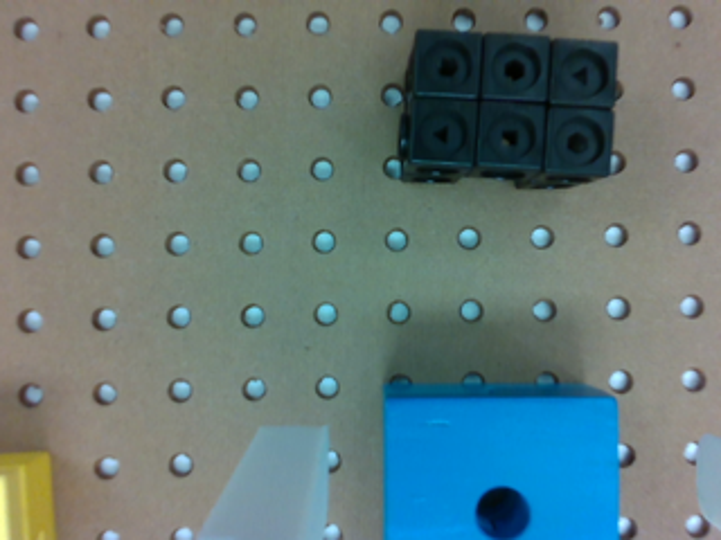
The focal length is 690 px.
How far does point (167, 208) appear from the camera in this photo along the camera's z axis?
0.784 ft

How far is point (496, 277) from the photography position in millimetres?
239

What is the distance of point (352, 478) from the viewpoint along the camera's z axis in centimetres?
23.7

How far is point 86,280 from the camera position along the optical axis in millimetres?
238

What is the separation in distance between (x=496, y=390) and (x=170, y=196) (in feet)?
0.420

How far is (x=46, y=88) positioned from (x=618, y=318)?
0.699 ft

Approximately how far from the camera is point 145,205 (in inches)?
9.40

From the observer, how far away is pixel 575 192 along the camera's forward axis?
24.0 cm

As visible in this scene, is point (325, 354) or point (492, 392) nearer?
point (492, 392)

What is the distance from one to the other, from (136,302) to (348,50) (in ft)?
0.373

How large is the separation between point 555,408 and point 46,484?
6.63 inches

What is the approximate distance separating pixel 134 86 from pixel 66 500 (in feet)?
0.471

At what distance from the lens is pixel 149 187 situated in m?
0.239

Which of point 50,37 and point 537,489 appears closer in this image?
point 537,489

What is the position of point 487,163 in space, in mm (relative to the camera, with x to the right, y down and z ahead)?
(37, -31, 201)

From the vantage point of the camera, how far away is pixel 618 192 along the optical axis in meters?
0.240

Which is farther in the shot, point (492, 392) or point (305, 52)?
point (305, 52)

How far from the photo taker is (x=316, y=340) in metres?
0.238

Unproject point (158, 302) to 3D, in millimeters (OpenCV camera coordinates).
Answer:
(-70, 12, 238)

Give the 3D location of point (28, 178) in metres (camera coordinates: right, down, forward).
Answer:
(-0.115, -0.031, 0.241)
